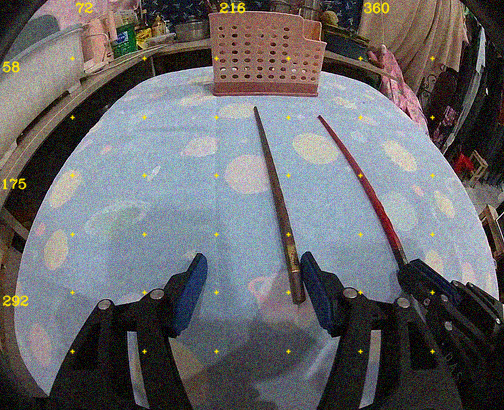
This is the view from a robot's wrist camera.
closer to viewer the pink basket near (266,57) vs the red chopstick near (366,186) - the red chopstick
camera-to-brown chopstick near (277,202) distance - 15.2 centimetres
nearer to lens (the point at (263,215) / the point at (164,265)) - the point at (164,265)
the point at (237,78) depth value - 26.2 centimetres
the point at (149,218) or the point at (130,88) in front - the point at (149,218)
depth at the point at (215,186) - 16.3 centimetres
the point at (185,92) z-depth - 29.2 centimetres
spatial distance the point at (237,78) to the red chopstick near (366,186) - 24.9 centimetres
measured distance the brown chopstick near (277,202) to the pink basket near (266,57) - 23.5 centimetres
